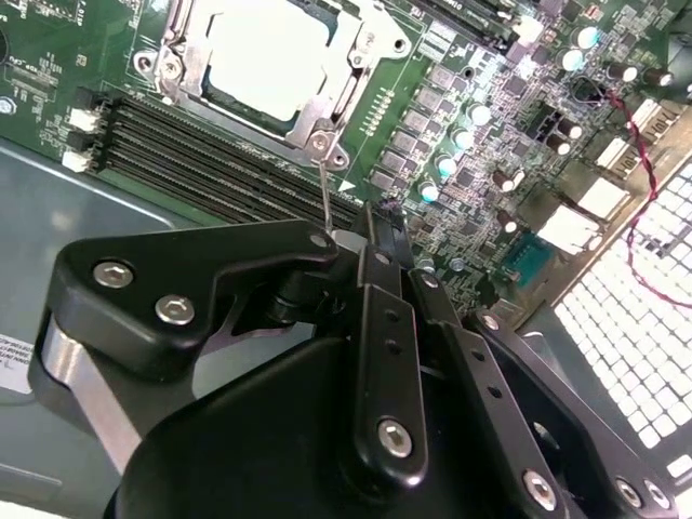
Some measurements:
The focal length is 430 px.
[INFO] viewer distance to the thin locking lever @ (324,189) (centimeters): 20.5
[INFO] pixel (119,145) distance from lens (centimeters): 19.7
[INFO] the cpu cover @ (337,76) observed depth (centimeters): 17.9
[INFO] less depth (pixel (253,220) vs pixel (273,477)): pixel (273,477)
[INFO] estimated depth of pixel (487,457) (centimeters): 7.0
